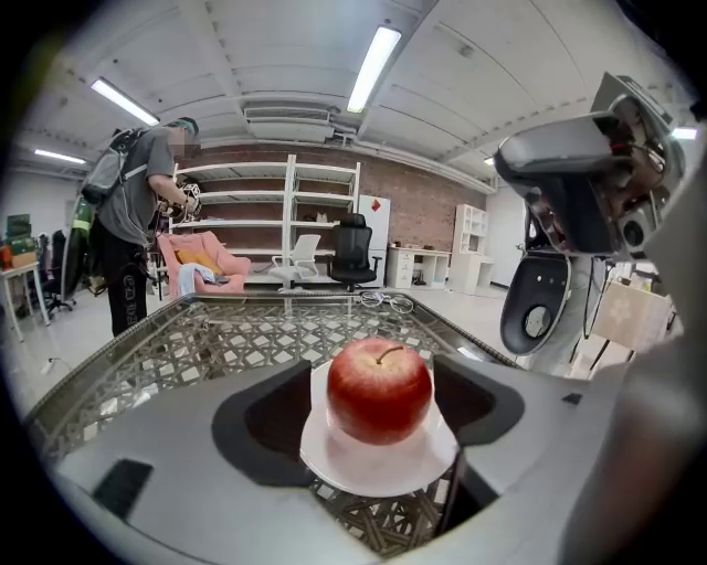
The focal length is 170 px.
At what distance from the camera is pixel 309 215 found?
210.4 centimetres

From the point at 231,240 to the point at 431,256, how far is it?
304.1 cm

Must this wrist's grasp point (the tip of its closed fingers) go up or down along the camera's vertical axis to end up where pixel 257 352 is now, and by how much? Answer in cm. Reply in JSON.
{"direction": "down", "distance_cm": 5.4}

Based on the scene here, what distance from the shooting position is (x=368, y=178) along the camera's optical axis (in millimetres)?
2399

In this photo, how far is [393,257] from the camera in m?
2.45

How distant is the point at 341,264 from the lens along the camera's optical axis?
1.84 meters

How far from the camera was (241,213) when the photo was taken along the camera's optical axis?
6.477ft

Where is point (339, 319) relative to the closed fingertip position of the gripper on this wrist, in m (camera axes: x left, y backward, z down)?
(0.056, -0.214, 0.025)

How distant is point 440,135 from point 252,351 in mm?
3079

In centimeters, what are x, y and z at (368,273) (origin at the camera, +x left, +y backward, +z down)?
(-4.7, -166.1, -6.9)

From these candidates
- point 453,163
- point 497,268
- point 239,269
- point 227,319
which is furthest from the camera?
point 497,268

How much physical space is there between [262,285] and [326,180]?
1744 mm

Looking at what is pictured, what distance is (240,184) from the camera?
73.59 inches

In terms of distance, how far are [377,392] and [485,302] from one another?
8.571 feet

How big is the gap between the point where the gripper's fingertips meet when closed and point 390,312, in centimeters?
26.1

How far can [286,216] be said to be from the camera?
1807 mm

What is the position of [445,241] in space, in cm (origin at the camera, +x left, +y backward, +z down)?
(-156.2, -296.5, -74.5)

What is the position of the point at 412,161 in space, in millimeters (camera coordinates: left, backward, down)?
(-790, -2324, -1926)

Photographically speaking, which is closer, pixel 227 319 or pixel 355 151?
pixel 227 319

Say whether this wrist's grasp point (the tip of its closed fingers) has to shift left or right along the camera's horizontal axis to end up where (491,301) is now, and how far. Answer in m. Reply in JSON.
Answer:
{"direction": "right", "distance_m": 1.855}

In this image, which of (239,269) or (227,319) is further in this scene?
(239,269)

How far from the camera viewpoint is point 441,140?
6.545 feet

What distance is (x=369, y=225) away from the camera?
7.044ft

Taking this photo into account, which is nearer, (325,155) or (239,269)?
(239,269)

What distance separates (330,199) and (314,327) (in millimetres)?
2025

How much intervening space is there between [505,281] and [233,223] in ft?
15.16

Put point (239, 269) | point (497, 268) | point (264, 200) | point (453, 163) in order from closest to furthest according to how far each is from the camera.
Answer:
1. point (239, 269)
2. point (264, 200)
3. point (453, 163)
4. point (497, 268)
